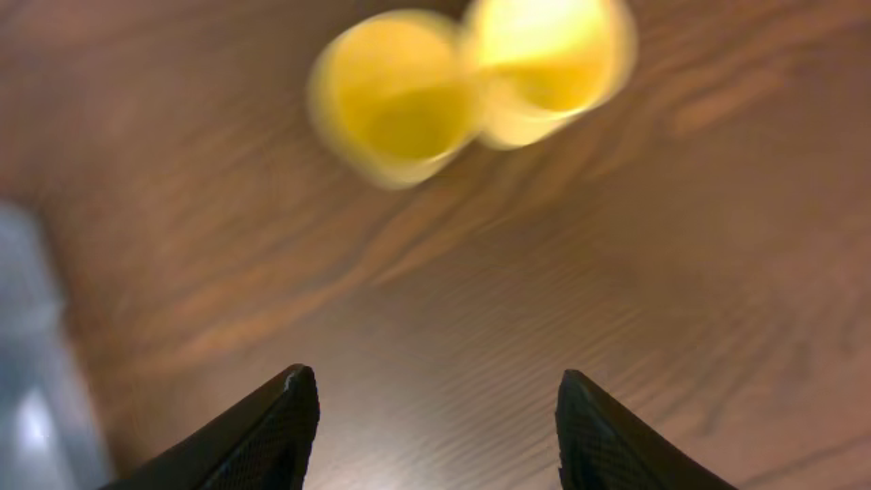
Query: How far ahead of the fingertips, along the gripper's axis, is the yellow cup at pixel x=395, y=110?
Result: Approx. 6.1 in.
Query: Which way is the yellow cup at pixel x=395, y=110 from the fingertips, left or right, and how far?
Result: It's 0.7 in left.
